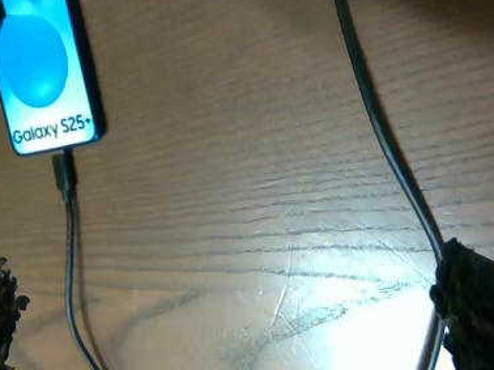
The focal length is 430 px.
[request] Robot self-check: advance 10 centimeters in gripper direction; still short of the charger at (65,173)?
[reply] yep
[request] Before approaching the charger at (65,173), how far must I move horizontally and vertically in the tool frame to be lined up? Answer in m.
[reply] Go 0.090 meters left and 0.056 meters down.
